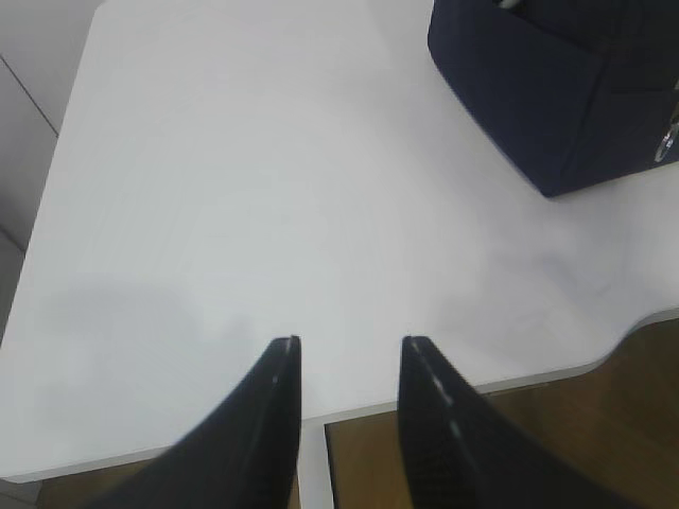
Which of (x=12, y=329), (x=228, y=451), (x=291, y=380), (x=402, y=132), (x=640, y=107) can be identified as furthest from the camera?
(x=402, y=132)

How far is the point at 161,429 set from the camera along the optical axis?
13.16 inches

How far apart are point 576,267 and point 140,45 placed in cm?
53.9

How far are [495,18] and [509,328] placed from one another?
0.219 m

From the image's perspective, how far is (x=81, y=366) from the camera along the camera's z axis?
36.8cm

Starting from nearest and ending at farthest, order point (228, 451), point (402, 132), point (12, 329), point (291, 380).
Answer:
point (228, 451), point (291, 380), point (12, 329), point (402, 132)

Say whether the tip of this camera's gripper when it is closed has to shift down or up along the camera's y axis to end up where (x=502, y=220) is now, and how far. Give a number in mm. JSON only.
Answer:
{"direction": "up", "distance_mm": 49}

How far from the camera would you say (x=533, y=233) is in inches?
15.31

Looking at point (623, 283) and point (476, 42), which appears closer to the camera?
point (623, 283)

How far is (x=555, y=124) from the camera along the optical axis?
0.356m

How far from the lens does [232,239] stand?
42.4 cm

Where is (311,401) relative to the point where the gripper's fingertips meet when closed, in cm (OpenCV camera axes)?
(-2.2, 6.9, 21.5)

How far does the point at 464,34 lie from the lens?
0.433 m

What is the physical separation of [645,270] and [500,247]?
0.095 meters

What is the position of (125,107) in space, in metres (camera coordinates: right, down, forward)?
(-0.226, -0.137, 0.551)

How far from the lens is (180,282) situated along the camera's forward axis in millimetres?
403

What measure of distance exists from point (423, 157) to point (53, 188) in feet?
1.115

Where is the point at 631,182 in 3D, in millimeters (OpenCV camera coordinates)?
(224, -43, 405)

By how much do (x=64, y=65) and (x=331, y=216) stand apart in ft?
1.799

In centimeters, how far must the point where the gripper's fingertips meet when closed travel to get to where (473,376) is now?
23.2

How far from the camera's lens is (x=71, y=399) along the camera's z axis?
0.354 m

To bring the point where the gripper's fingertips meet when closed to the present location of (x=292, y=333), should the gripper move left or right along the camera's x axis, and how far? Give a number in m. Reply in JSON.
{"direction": "left", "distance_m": 0.037}

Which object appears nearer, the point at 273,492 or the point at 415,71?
the point at 273,492

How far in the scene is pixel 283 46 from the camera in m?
0.586

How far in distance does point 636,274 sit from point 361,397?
0.672ft

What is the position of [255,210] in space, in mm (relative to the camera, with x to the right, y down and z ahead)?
(-73, -23, 440)

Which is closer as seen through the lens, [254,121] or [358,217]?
[358,217]
